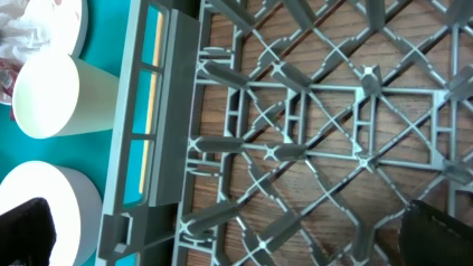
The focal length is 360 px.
Should the gripper move right or left so that it ends up farther from the white bowl at (69, 44)?
right

Moving forward 20 inches, would the gripper's fingertips go farther than the white bowl at (69, 44)? Answer yes or no.
Yes

Along the gripper's pointing axis, does a displacement of 11 inches bring the fingertips beyond the plane level with the cup? Answer yes or no.
Yes

is the cup left of the gripper? Answer yes or no.
Yes

quick one: in the image, would the cup go down or up to get to the white bowl at (69, 44)?
up

